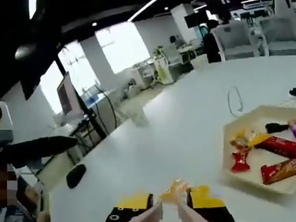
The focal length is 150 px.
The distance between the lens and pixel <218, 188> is 193 mm.
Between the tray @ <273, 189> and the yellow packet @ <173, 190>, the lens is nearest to the tray.
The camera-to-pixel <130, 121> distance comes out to 660 mm.
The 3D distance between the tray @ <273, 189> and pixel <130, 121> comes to 593 mm.
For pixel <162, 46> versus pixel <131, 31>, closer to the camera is pixel <162, 46>.
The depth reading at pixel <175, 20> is 5212 mm.
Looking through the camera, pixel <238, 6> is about 1624 mm away.
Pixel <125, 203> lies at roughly 78 mm from the camera.
